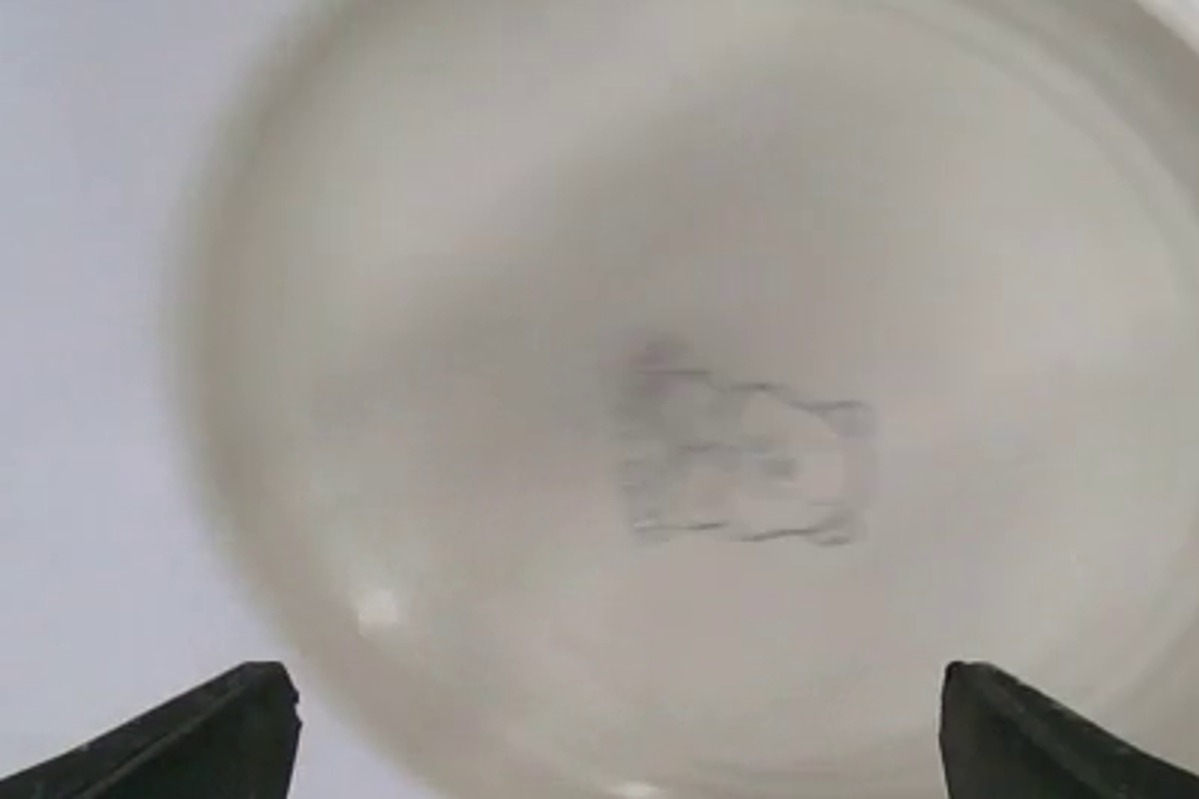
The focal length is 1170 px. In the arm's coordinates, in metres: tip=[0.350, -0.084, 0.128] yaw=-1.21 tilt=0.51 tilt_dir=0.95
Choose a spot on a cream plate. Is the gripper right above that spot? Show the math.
Cream plate: at (754, 300)
Going straight down, the gripper lands at: (771, 428)
Gap right in the picture ≈ -0.004 m
Gap up in the picture ≈ 0.025 m
Picture right, in the arm's axes = (cos(yaw), sin(yaw)) = (cos(-1.21), sin(-1.21)) = (0.353, -0.936)
Picture up, in the arm's axes = (-sin(yaw), cos(yaw)) = (0.936, 0.353)
Move = gap right * picture right + gap up * picture up = -0.004 * (0.353, -0.936) + 0.025 * (0.936, 0.353) = (0.022, 0.013) m
New position = tip + move = (0.350, -0.084) + (0.022, 0.013) = (0.372, -0.071) m
Length of the move = sqrt(0.022^2 + 0.013^2) = 0.026 m
Lined up (within 0.02 m)? 0.026 >= 0.02, so no
